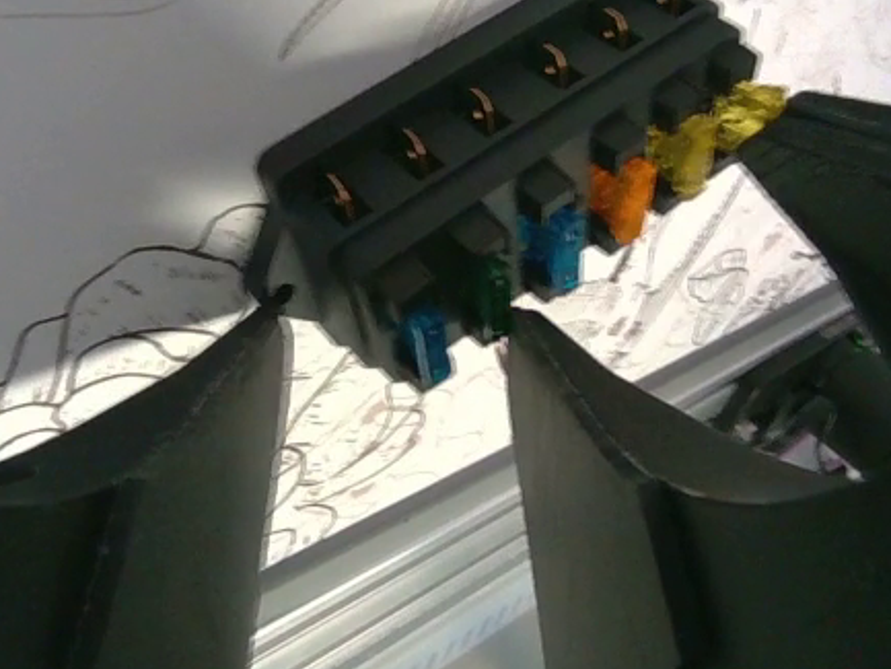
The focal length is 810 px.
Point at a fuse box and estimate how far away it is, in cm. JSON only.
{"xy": [449, 192], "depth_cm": 13.3}
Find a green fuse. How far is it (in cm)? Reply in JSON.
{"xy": [490, 272], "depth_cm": 13.2}
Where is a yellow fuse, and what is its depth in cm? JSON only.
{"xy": [752, 108], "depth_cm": 15.5}
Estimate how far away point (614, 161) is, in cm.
14.1
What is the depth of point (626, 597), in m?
0.070
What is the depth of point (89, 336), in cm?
13.5
